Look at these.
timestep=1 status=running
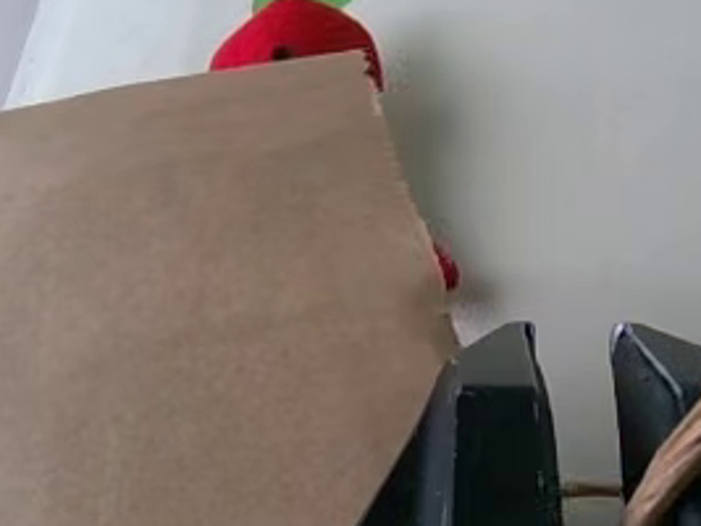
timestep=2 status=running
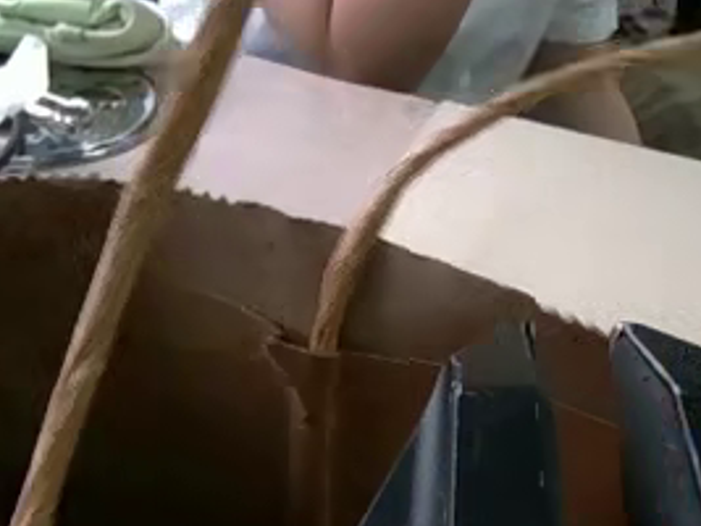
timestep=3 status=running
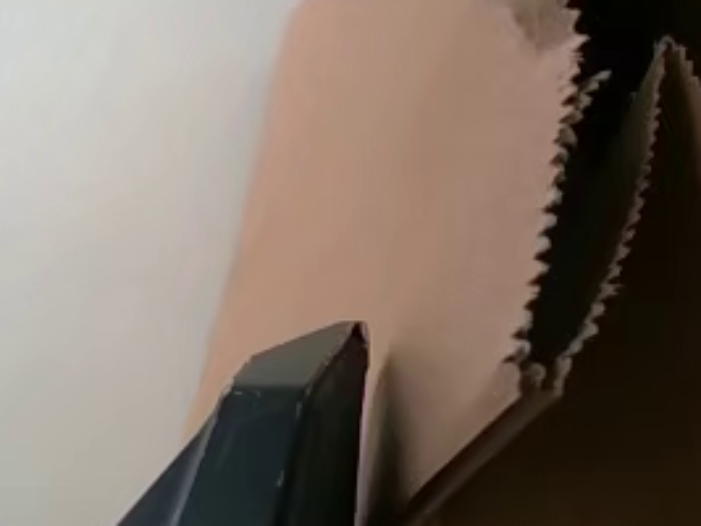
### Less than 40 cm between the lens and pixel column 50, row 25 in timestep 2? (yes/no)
no

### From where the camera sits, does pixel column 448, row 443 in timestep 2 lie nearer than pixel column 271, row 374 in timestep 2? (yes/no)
yes

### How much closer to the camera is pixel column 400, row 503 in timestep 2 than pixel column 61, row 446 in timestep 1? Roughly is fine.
5 cm

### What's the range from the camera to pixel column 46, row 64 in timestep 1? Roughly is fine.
37 cm

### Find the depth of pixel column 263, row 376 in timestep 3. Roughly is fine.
8 cm

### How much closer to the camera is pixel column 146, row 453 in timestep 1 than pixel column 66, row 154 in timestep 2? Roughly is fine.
43 cm

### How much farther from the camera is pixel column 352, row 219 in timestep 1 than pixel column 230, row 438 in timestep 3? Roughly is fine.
7 cm

